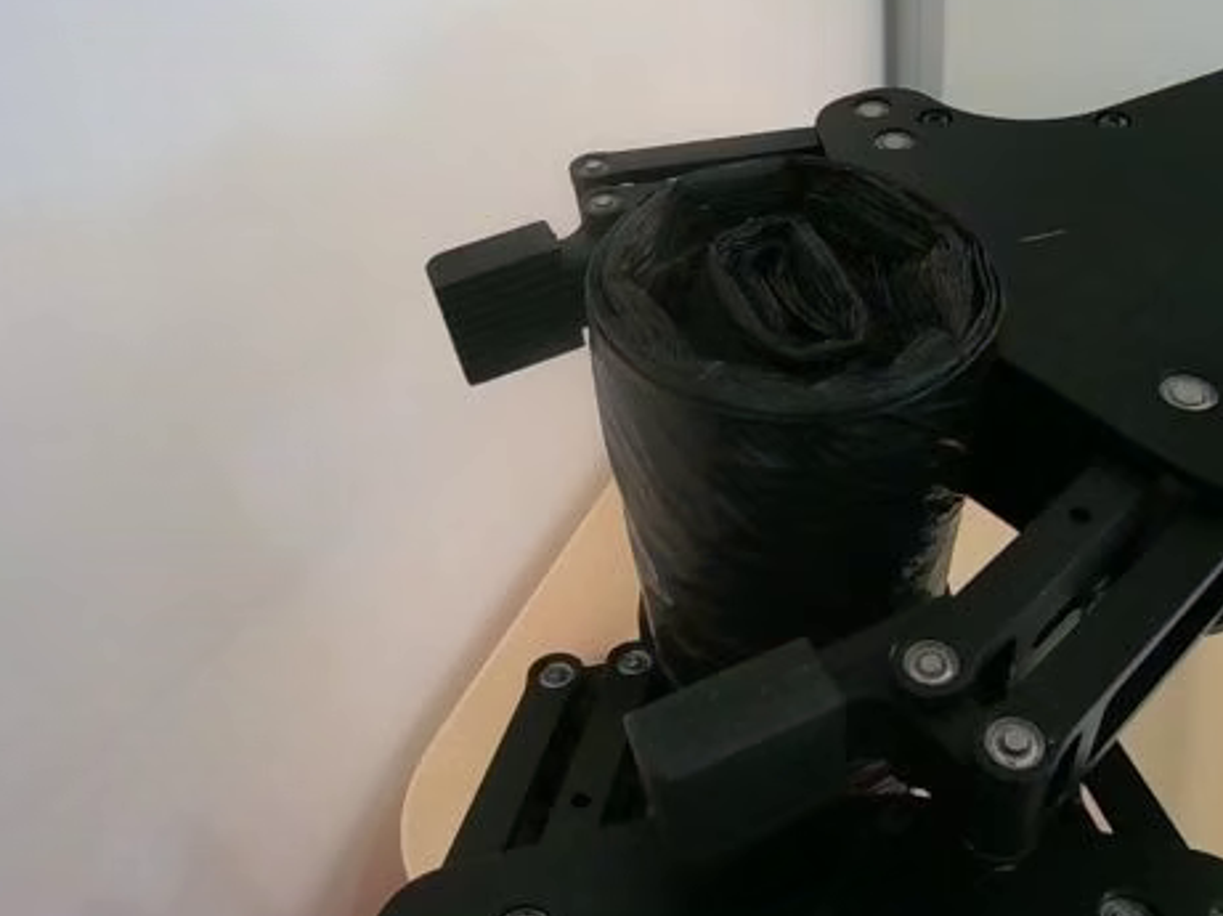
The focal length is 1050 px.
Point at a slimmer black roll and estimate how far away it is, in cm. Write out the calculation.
Location: (794, 319)
Edge pixels: (609, 446), (979, 361)
Span in pixels = sqrt((979 - 609)^2 + (446 - 361)^2) = 380 px
True span ≈ 3.9 cm
Depth = focal length * true span / span in pixels = 1050 * 3.9 / 380 = 10.8 cm
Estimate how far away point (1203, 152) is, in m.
0.128
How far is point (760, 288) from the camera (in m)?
0.114
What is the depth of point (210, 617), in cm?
24.3
